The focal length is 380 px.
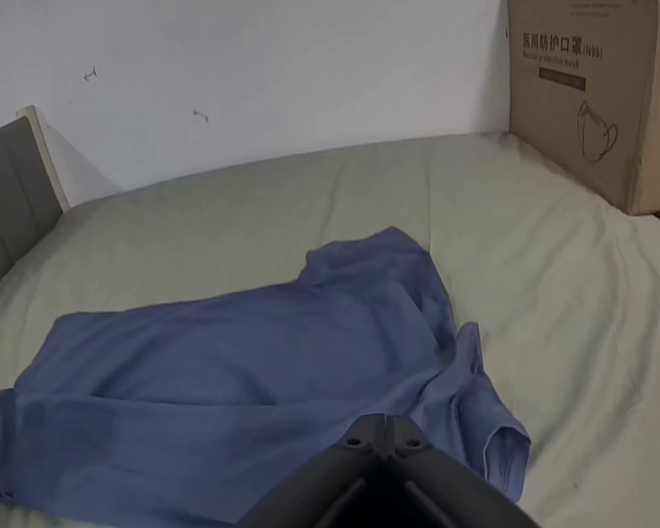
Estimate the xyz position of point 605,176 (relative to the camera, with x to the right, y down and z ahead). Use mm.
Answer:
(541, -176, 606)

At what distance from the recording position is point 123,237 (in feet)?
2.605

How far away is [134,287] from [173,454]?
1.166ft

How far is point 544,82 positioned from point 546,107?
65 mm

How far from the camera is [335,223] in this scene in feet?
2.164

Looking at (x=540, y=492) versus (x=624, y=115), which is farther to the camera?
(x=624, y=115)

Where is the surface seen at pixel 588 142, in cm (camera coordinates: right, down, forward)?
(53.5, -25.9, 64.3)

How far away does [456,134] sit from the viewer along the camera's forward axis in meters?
1.077

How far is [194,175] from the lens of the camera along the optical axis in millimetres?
1087

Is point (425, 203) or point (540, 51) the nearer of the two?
point (425, 203)

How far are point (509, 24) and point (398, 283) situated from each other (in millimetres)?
931

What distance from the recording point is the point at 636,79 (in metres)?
0.451

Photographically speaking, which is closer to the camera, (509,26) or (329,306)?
(329,306)

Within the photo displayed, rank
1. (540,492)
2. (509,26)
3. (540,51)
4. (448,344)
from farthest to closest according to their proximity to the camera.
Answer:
1. (509,26)
2. (540,51)
3. (448,344)
4. (540,492)

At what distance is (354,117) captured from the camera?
3.449 feet

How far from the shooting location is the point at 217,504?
0.903 ft

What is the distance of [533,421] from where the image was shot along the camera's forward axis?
0.938 feet

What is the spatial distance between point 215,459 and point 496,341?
0.306 metres

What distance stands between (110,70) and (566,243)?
125.4cm

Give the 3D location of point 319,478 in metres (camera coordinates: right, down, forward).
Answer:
(-0.003, 0.049, 0.078)

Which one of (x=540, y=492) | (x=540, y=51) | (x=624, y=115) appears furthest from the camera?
(x=540, y=51)

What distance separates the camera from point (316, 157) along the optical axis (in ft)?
3.343

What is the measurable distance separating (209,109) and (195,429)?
0.944m
